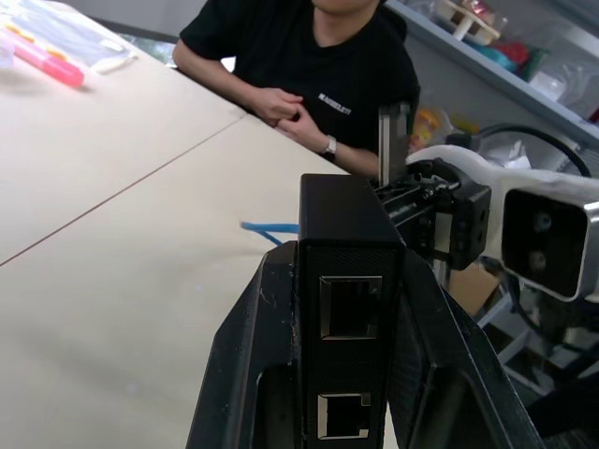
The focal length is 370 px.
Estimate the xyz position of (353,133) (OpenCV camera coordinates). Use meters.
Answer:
(0.124, -0.214, 0.852)

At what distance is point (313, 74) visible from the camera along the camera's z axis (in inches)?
32.64

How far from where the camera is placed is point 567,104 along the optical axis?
1.383 meters

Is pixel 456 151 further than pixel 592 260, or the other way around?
pixel 456 151

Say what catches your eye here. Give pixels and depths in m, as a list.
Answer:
- person [309, 55]: 0.824 m

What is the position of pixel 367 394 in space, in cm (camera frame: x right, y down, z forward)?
(1.5, 3.7, 8.0)

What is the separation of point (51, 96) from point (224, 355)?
44.3 cm

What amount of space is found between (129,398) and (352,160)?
723 mm

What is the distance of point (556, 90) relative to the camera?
4.411 ft

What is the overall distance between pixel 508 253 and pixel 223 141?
1.453ft

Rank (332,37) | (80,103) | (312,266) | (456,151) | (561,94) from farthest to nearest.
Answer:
(561,94) > (332,37) > (80,103) > (456,151) > (312,266)

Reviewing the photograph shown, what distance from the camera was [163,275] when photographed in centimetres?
27.0

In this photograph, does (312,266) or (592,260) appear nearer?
(312,266)

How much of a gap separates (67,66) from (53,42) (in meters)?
0.092

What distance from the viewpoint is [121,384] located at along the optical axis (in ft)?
0.625

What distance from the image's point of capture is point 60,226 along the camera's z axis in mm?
257

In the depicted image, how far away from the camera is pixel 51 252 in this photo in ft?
0.775

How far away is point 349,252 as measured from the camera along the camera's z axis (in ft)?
0.235
